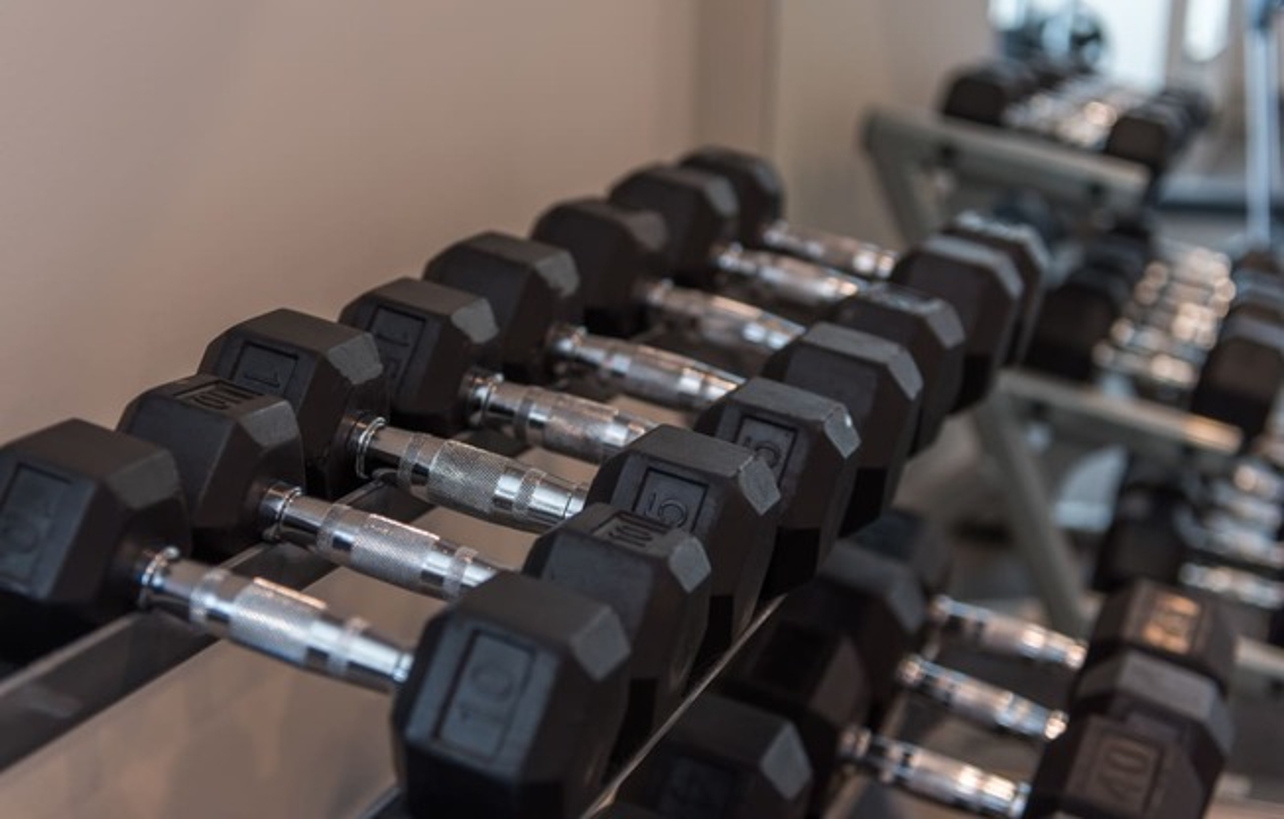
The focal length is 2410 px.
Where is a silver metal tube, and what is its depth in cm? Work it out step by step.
Pixel: (272, 621)
Edge pixels: (140, 571), (408, 674)
Span in the image = sqrt((408 - 140)^2 + (674 - 571)^2) = 287 px
Physical span: about 11.4 cm
Depth = focal length * physical span / span in the image = 2410 * 11.4 / 287 = 95.7 cm
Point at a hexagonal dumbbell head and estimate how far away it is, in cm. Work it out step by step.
Pixel: (637, 597)
Edge pixels: (593, 504), (678, 699)
Span in the image = sqrt((678 - 593)^2 + (699 - 504)^2) = 213 px
Physical span: about 8.6 cm
Depth = focal length * physical span / span in the image = 2410 * 8.6 / 213 = 97.3 cm
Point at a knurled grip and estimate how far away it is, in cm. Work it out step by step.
Pixel: (487, 485)
Edge pixels: (400, 459), (579, 508)
Span in the image = sqrt((579 - 400)^2 + (508 - 459)^2) = 186 px
Physical span: about 8.3 cm
Depth = focal length * physical span / span in the image = 2410 * 8.3 / 186 = 107.5 cm
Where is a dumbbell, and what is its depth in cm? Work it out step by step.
Pixel: (416, 560)
Edge pixels: (121, 424), (700, 630)
Span in the image = sqrt((700 - 121)^2 + (630 - 424)^2) = 615 px
Physical span: about 26.0 cm
Depth = focal length * physical span / span in the image = 2410 * 26.0 / 615 = 101.9 cm
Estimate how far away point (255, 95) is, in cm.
124.3
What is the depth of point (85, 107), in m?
1.14
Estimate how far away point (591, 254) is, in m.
1.34
